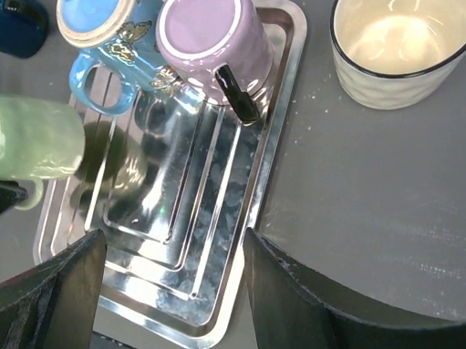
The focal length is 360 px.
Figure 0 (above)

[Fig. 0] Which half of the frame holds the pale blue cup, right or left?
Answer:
Left
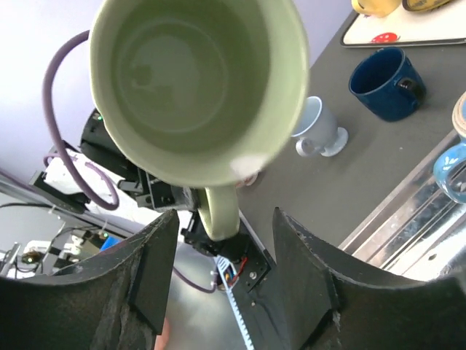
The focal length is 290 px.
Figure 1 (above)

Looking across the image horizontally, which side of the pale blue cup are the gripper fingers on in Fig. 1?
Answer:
Left
